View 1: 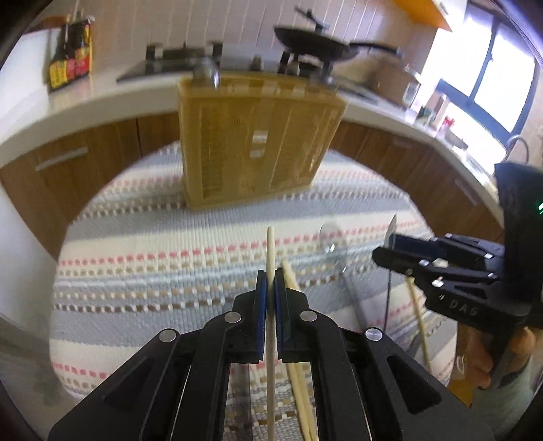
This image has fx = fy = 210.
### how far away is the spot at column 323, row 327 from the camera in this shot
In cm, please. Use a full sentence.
The distance from the camera to the spot at column 323, row 327 is 7.0 cm.

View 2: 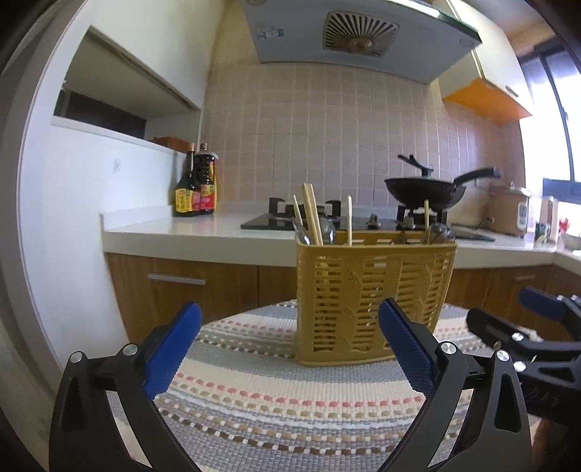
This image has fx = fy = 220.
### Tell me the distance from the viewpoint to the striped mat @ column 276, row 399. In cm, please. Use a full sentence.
Relative to the camera, the striped mat @ column 276, row 399 sits at a depth of 17.9 cm.

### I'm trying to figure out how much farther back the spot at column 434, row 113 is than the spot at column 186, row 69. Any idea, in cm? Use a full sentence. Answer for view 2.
Relative to the camera, the spot at column 434, row 113 is deeper than the spot at column 186, row 69 by 19.9 cm.

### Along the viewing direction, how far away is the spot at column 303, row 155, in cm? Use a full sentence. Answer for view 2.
The range from the camera to the spot at column 303, row 155 is 92.0 cm.

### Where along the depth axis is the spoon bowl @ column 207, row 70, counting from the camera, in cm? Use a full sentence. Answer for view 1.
The spoon bowl @ column 207, row 70 has a depth from the camera of 16.6 cm.

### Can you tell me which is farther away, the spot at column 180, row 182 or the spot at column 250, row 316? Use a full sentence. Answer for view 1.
Between the spot at column 180, row 182 and the spot at column 250, row 316, the one lying at greater depth is the spot at column 180, row 182.

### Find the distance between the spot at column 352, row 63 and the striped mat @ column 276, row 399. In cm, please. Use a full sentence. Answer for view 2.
The estimated distance from the striped mat @ column 276, row 399 to the spot at column 352, row 63 is 123.3 cm.

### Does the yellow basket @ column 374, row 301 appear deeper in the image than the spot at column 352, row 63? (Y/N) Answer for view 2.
N

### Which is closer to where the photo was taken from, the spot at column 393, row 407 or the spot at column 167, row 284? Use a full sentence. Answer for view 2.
Of the spot at column 393, row 407 and the spot at column 167, row 284, nearest the camera position is the spot at column 393, row 407.

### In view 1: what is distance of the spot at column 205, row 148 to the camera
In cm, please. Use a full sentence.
The spot at column 205, row 148 is at a depth of 17.9 cm.

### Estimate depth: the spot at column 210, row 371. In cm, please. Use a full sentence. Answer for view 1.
The distance between the camera and the spot at column 210, row 371 comes out to 5.0 cm.

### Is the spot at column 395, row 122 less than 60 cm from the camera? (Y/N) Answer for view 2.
N

